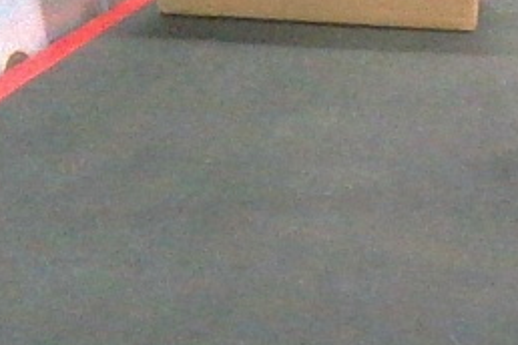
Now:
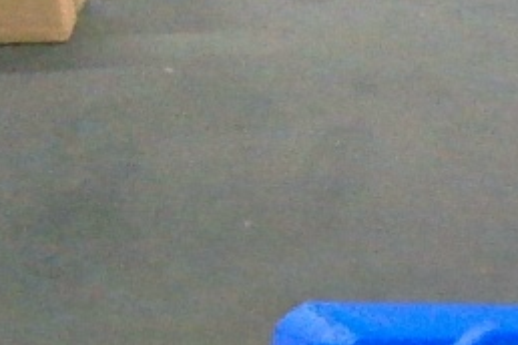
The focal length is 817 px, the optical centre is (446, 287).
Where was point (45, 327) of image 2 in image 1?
[515, 252]
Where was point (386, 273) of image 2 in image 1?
out of view
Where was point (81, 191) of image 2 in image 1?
[516, 153]
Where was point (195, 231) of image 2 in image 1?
out of view
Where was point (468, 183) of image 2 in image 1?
out of view
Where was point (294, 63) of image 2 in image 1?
out of view
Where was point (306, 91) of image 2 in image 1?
out of view
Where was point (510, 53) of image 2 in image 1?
out of view
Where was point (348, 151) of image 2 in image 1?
out of view
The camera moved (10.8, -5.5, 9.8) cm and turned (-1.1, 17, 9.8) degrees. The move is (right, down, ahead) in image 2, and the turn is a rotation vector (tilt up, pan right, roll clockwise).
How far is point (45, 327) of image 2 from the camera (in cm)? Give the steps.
Match in image 1: (515, 252)
Lens distortion: small
With the camera's turn undone = (515, 252) rotated by (1.1, -17, -9.8) degrees = (262, 245)
Shift in x = 262 − 45 = 217 px
Pixels from centre = 262 − 446 = -184 px
Depth = (focal length × move right − pixels from centre × move ahead) ÷ shift = (817 × 10.8 − (-184) × 9.8) ÷ 217 = (8823.6 − (-1803.2)) ÷ 217 = 10626.8 ÷ 217 = 49.0 cm
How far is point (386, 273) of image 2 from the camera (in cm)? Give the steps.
Match in image 1: out of view, so can't triangulate
Depth by eye ≈ 56.1 cm
